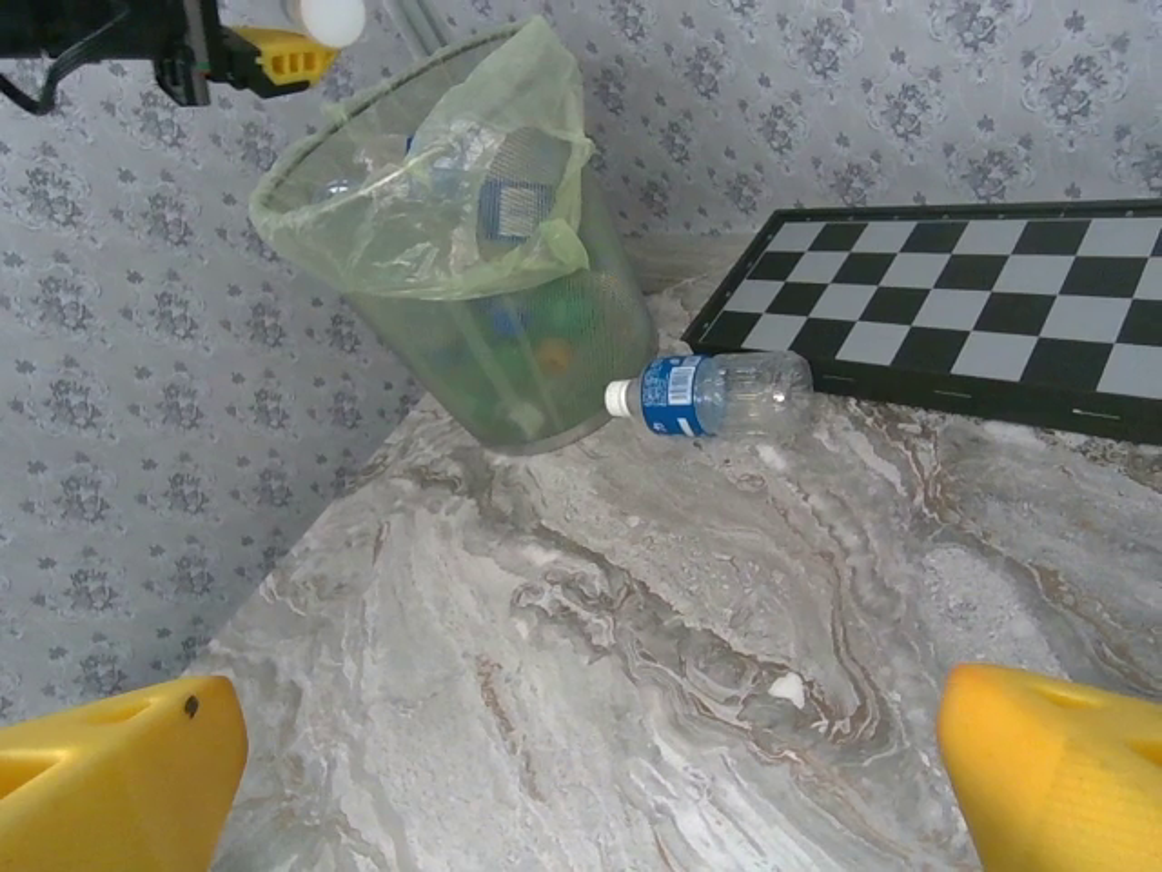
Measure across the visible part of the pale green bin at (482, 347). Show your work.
Real size ≈ 22.8 cm
Edge pixels: (389, 346), (585, 136)
Apparent size = √((585 − 389)² + (346 − 136)²) = 287 px
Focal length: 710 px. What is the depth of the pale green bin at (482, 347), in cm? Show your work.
Depth = focal length × real size ÷ apparent size = 710 × 22.8 ÷ 287 = 56.4 cm
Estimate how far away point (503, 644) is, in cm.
52.3
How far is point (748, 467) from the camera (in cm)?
53.1
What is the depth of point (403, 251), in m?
0.46
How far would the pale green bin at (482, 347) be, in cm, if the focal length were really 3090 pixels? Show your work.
Depth = focal length × real size ÷ apparent size = 3090 × 22.8 ÷ 287 = 245.5 cm
